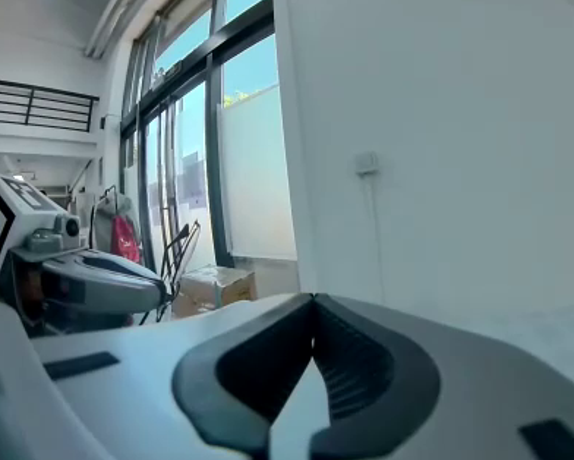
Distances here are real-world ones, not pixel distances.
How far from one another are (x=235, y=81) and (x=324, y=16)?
105.6 centimetres

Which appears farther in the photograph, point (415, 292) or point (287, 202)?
point (287, 202)

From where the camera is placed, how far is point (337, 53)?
2.520 ft

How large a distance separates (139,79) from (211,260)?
3130 millimetres

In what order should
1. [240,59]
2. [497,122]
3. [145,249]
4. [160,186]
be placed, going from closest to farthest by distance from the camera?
[497,122] → [240,59] → [160,186] → [145,249]

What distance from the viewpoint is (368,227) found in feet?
2.721

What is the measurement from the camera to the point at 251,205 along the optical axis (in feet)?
5.220

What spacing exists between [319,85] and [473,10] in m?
0.747

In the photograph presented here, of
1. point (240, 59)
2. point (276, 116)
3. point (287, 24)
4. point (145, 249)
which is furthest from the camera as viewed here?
point (145, 249)

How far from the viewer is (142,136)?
2.528m

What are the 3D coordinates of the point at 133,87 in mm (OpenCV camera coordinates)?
(-2612, -2182, 2854)

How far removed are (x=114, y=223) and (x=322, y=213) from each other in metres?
2.499

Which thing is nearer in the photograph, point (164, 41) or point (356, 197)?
point (356, 197)

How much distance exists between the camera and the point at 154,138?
7.729ft

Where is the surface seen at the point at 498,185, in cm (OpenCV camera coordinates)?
(70.8, -12.2, 53.7)

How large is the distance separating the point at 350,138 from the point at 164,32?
3.695 metres

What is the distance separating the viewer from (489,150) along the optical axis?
1.742 feet

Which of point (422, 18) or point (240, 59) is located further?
point (240, 59)

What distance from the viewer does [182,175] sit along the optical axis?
2046 millimetres

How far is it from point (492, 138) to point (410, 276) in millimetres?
586

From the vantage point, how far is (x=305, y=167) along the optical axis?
94.2 cm

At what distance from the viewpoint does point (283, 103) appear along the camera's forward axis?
94.5 cm

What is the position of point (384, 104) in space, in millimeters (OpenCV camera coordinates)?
(370, -477, 708)
